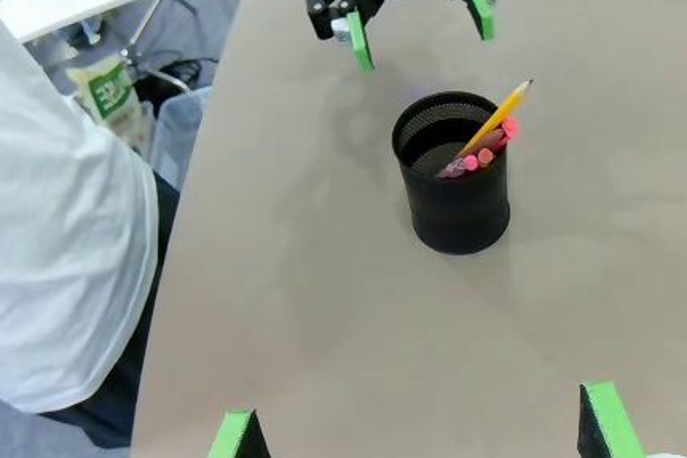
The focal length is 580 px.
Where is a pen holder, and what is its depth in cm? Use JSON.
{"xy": [461, 214], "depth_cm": 41.8}
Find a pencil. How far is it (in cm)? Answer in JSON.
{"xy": [496, 122], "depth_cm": 36.0}
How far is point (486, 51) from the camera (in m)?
0.58
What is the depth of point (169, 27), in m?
2.44
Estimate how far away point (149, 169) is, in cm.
71.7
